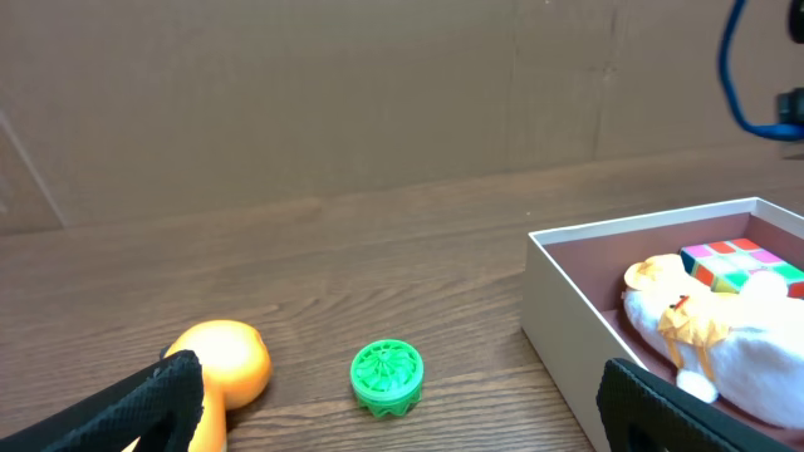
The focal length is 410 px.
If I'm looking into the lens and want the round green plastic spoked toy near (386, 364) moved next to the orange toy near (224, 340), do I move it to my right or left?
1) left 2) right
=> 2
Turn the image a quarter turn counterclockwise. Which of the colour cube near (721, 263) or the round green plastic spoked toy near (386, 364) would then be further left?
1) the colour cube 2) the round green plastic spoked toy
=> 1
Would the orange toy near (224, 340) mostly fit inside a crop of the image's left half?
1) yes 2) no
=> 1
If this photo were flipped left-to-right, would the round green plastic spoked toy near (386, 364) be to the left or right of the colour cube near (721, 263)?
1) left 2) right
=> 2
